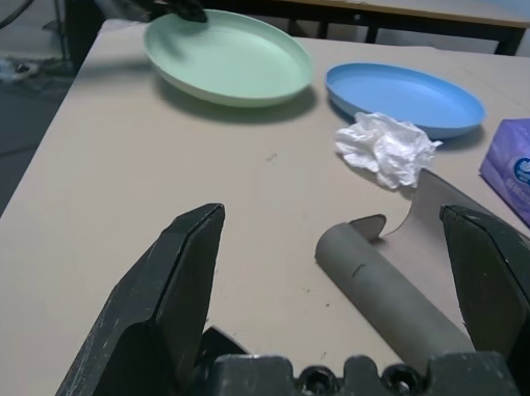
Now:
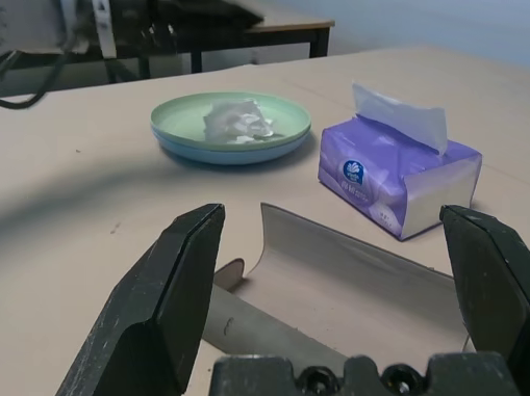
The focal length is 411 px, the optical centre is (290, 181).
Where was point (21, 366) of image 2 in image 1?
hidden
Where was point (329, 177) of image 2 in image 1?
[493, 171]
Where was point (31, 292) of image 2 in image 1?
[194, 186]
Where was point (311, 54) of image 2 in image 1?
[497, 51]
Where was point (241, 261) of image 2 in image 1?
[383, 218]
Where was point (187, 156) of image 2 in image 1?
[351, 114]
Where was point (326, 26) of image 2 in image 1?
[522, 26]
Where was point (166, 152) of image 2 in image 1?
[334, 108]
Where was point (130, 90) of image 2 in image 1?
[309, 46]
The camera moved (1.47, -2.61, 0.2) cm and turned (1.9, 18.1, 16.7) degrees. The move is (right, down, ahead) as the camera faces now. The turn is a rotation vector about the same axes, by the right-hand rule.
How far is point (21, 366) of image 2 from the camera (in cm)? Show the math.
Match in image 1: hidden, so can't triangulate
Estimated depth ≈ 21.9 cm
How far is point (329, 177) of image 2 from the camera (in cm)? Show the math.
Match in image 1: (493, 171)
Lens distortion: small
Corrected for the turn = (493, 171) rotated by (-1.9, -18.1, -16.7) degrees = (342, 150)
Disparity in y = 150 - 177 = -27 px
Pixels from centre = 150 - 181 = -31 px
Depth = (focal length * move down - pixels from centre * move ahead) / disparity = (411 * (-2.61) - (-31) * 0.2) / (-27) = (-1072.71 - (-6.2)) / (-27) = -1066.51 / (-27) = 39.5 cm
